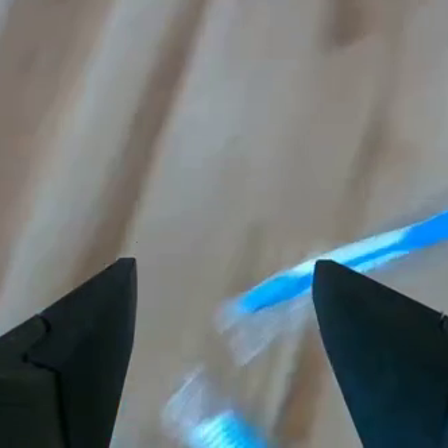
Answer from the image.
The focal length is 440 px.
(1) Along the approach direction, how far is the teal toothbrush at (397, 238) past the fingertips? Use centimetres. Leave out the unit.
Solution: 9.0
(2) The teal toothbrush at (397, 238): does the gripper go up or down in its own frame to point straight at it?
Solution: down
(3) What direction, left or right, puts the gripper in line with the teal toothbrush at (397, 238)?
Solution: right
